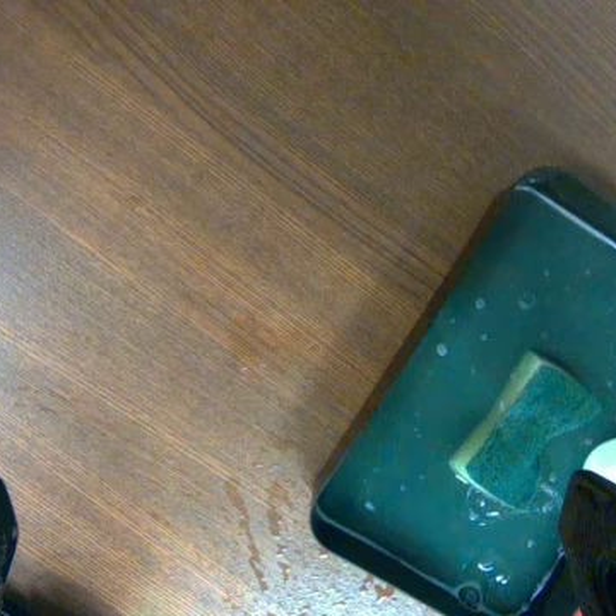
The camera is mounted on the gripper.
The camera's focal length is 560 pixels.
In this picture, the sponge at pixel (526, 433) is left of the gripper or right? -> right
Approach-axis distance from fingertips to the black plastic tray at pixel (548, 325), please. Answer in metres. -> approximately 0.261 metres
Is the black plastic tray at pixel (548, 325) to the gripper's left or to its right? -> right
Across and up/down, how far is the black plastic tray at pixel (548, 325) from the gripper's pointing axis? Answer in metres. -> 0.173 metres to the right / 0.103 metres down
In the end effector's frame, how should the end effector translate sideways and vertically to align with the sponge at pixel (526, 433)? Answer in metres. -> 0.152 metres to the right / 0.159 metres down
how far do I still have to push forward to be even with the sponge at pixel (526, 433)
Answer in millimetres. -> approximately 217 millimetres
